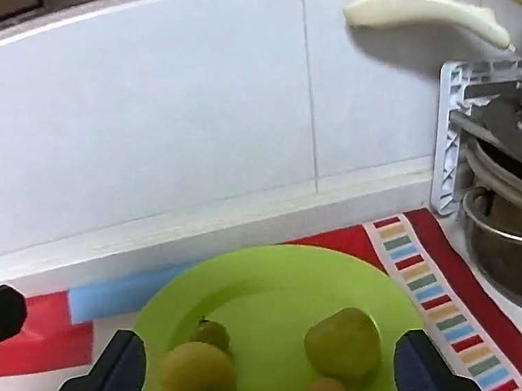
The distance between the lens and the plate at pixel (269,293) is 36 centimeters.
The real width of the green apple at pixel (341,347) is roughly 5 centimeters.
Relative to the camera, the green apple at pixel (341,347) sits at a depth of 26 centimeters.
